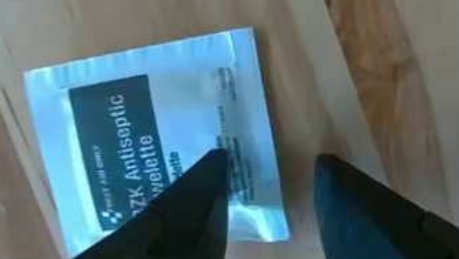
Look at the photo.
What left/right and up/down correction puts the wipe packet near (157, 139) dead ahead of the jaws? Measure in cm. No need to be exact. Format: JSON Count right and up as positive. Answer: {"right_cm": -3, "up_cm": 1}
